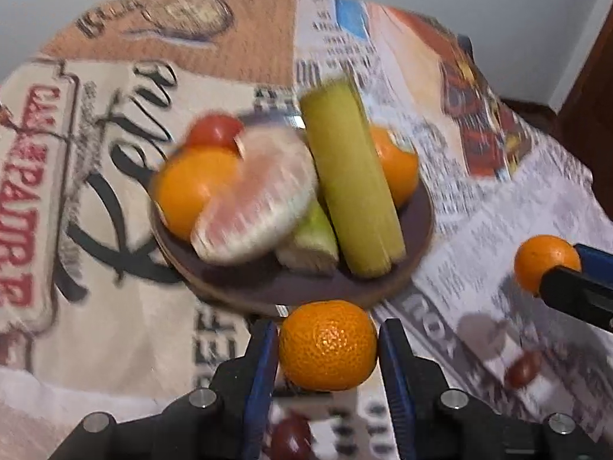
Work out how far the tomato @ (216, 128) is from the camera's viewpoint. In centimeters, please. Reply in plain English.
Looking through the camera, the tomato @ (216, 128) is about 22.4 centimeters away.

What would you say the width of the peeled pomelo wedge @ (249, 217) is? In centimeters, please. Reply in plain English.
A gripper closing on the peeled pomelo wedge @ (249, 217) needs an opening of about 4.0 centimeters.

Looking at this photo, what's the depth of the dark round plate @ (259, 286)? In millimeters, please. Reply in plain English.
Relative to the camera, the dark round plate @ (259, 286) sits at a depth of 194 millimeters.

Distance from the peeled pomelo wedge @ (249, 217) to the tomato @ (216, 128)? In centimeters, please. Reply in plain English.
In the real scene, the tomato @ (216, 128) and the peeled pomelo wedge @ (249, 217) are separated by 9.1 centimeters, point to point.

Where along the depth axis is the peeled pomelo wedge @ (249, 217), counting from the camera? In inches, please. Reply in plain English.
Looking through the camera, the peeled pomelo wedge @ (249, 217) is about 6.6 inches away.

